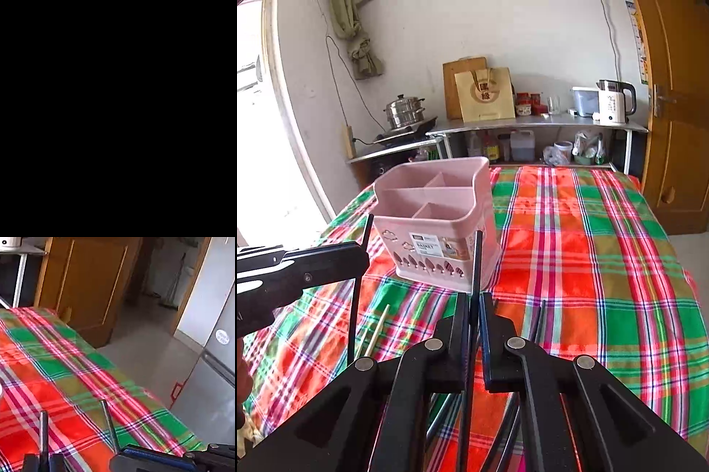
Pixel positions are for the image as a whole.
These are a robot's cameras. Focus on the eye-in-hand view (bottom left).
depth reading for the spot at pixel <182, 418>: 4 ft
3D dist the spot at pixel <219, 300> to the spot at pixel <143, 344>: 3 ft
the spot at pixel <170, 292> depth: 13 ft
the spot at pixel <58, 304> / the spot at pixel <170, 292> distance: 9 ft
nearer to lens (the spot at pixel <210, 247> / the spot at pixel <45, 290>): the spot at pixel <45, 290>
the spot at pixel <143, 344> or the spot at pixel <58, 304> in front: the spot at pixel <58, 304>
